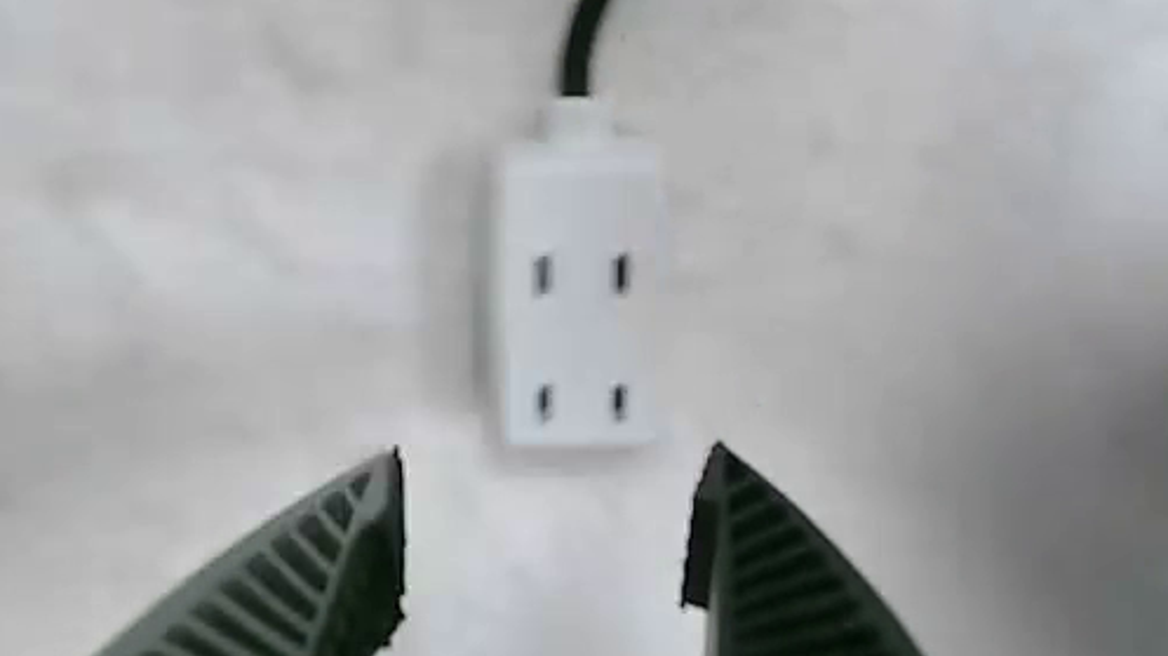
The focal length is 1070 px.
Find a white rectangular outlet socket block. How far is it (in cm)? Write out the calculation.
Location: (579, 248)
Edges: (495, 271), (666, 276)
Size in pixels = sqrt((666 - 495)^2 + (276 - 271)^2) = 171 px
Actual size: about 2.9 cm
Depth = focal length * actual size / size in pixels = 1070 * 2.9 / 171 = 18.1 cm
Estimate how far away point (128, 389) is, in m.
0.193
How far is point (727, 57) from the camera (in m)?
0.166
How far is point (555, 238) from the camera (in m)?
0.180
